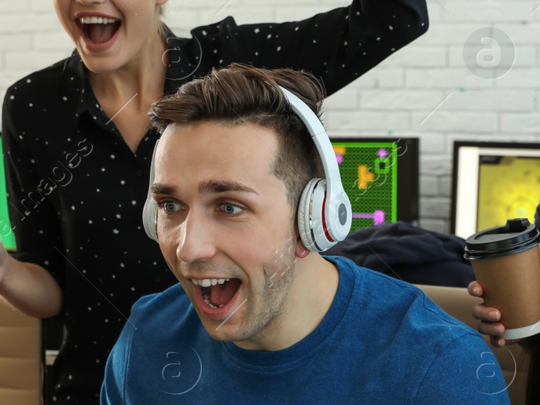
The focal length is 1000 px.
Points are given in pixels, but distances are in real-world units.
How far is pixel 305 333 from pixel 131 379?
258mm

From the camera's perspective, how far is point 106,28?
68.3 inches

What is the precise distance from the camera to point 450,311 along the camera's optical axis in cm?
162

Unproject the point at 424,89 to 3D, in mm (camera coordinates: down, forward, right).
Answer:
(-438, 3861, 600)

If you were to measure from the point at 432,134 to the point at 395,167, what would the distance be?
32 centimetres

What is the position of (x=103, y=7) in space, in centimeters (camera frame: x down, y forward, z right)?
(-33, 170, -28)

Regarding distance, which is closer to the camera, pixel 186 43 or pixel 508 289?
pixel 508 289

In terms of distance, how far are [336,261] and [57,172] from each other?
585mm

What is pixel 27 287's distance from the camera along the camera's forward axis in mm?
1766

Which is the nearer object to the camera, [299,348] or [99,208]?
[299,348]

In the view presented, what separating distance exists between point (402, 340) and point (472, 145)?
2323 millimetres

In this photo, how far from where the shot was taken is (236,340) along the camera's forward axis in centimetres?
129

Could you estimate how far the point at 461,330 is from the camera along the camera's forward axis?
1340 millimetres

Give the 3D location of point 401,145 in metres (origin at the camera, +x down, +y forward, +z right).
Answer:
(-0.21, 3.63, 0.48)

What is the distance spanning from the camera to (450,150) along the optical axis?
12.5 feet

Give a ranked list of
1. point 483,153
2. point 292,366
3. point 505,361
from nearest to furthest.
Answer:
point 292,366 < point 505,361 < point 483,153

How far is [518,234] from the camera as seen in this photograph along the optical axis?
4.46 feet

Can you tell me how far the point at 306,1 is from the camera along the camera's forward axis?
4041 mm

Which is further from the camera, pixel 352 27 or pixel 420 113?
pixel 420 113

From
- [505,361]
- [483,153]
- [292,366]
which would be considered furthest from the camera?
[483,153]

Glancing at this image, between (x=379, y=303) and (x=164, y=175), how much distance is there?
0.33 m

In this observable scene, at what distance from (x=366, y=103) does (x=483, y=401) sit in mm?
2786

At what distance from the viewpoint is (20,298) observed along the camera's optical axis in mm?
1771
